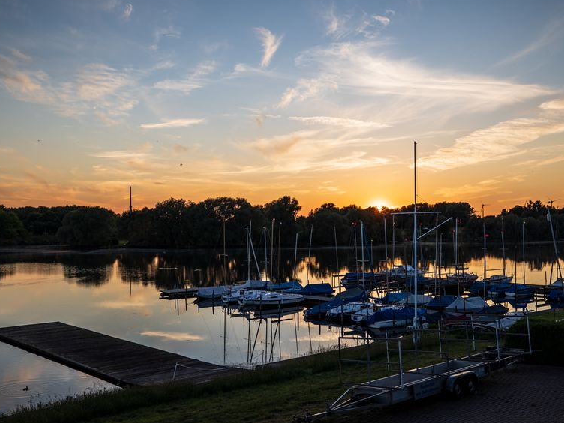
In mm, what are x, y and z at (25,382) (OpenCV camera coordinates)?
(-11105, 7441, 23810)

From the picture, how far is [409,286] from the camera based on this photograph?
175ft

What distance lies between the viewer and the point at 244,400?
51.2 feet

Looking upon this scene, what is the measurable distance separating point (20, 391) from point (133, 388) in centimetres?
811

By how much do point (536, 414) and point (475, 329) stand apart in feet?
47.1

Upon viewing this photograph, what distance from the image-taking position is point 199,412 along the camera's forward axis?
14.3 meters

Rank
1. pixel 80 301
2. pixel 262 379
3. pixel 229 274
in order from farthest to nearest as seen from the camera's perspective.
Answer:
pixel 229 274
pixel 80 301
pixel 262 379

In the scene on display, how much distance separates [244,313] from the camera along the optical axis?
45.2 meters

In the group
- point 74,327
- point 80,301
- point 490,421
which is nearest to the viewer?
point 490,421

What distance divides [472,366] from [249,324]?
25.4 metres

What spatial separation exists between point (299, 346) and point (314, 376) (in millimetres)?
13722

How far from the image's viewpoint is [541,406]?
1271cm

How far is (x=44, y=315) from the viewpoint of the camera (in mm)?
44650

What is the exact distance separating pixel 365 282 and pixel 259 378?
148 feet

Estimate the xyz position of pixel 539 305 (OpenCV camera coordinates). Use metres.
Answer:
(20.66, 7.57, 43.10)

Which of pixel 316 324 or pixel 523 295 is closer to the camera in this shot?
pixel 316 324

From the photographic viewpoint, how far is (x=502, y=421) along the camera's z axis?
1176cm

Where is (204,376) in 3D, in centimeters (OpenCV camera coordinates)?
(-302, 642, 2124)

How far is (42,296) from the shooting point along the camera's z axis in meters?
56.3

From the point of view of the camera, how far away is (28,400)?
21140mm

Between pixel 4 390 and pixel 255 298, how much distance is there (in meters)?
26.8

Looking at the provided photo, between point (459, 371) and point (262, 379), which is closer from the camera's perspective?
point (459, 371)
